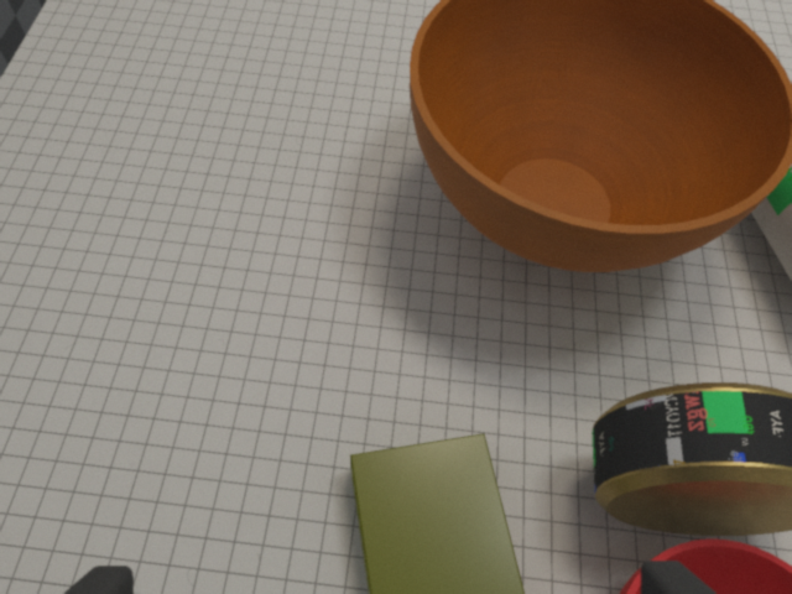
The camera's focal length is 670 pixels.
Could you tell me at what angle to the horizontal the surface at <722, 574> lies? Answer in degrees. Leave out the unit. 66
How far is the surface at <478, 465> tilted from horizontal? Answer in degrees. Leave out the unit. 0
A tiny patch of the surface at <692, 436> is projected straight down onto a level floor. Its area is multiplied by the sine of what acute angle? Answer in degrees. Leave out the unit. 59
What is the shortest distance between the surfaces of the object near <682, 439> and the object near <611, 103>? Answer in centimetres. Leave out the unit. 5.5
